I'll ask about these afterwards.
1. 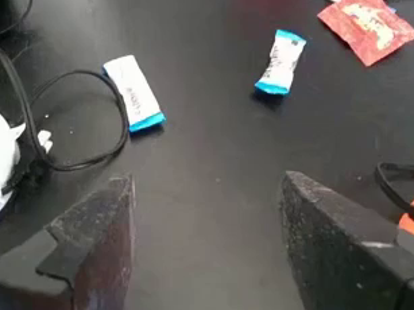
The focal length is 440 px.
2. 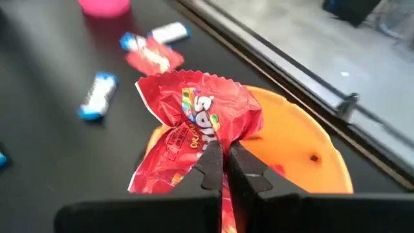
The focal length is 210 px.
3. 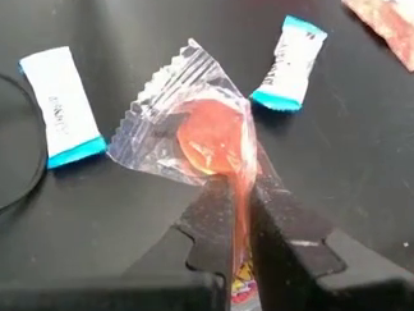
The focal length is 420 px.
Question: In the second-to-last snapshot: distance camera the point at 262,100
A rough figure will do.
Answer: 23 cm.

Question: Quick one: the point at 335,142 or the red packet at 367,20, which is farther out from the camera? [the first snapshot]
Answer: The red packet at 367,20.

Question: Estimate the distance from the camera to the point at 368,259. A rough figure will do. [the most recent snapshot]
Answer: 7 cm.

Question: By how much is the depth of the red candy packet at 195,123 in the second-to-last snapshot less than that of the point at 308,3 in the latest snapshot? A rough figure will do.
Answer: 22 cm.

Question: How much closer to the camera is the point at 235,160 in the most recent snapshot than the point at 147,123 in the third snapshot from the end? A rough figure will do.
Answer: 29 cm.

